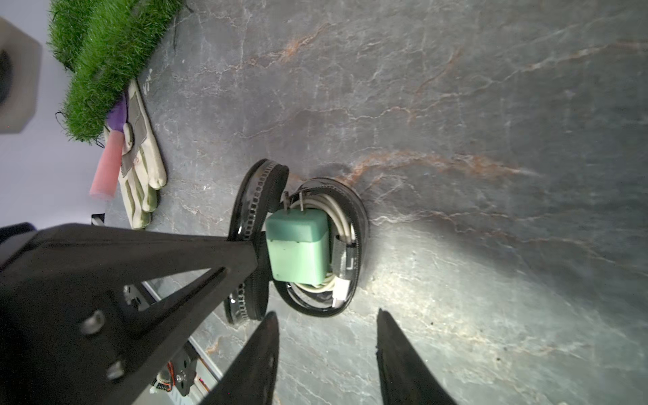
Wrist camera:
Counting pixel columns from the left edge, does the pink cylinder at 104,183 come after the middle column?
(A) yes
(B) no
B

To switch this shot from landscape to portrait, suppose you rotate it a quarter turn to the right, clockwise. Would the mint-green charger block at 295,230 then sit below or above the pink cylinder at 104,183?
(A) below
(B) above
A

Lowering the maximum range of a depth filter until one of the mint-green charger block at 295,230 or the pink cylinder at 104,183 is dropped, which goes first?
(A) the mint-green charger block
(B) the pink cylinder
B

